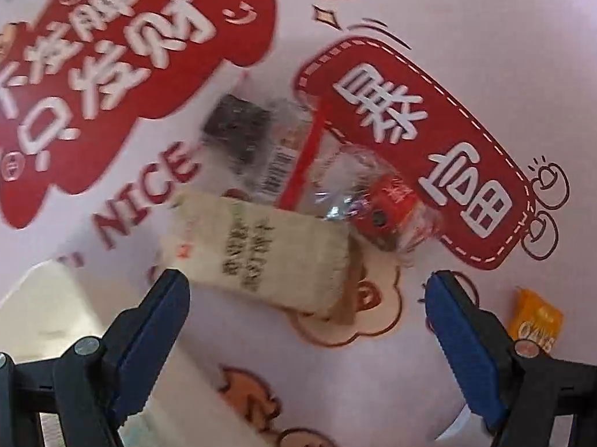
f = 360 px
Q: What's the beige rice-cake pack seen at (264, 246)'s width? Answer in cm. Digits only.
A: 5.7
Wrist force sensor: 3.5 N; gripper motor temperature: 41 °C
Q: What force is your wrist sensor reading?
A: My wrist force sensor reads 3.5 N.
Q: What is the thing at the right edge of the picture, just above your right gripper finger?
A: A small orange packet
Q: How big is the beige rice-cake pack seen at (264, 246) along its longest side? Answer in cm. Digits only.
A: 11.9
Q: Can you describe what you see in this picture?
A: I see several small wrapped packets between my gripper's dark fingers, lying on a surface printed with cartoon doodles and Chinese characters, with a pale container at the lower left.
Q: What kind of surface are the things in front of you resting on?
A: They are on a pale surface printed with red patches, doodles and white Chinese characters.
